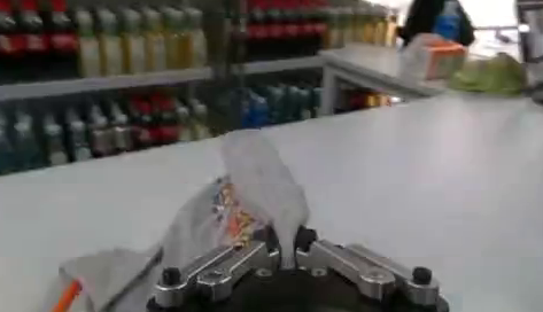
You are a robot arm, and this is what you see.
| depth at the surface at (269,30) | 1.46 m. |
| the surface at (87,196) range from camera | 0.47 m. |
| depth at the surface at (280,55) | 1.53 m. |
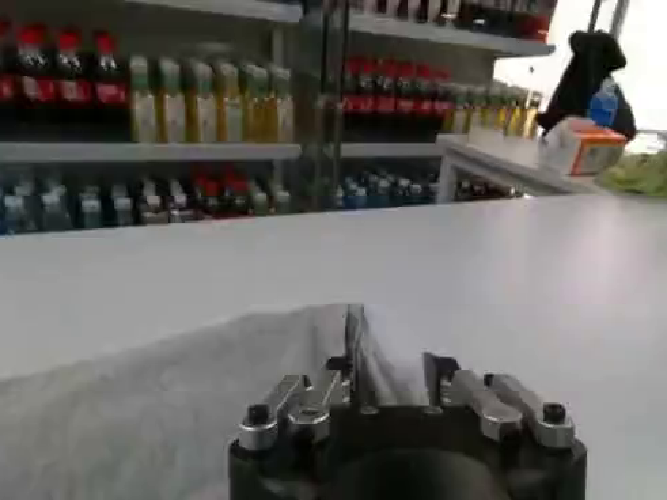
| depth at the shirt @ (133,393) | 0.26 m. |
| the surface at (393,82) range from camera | 1.39 m. |
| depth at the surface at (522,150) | 1.21 m. |
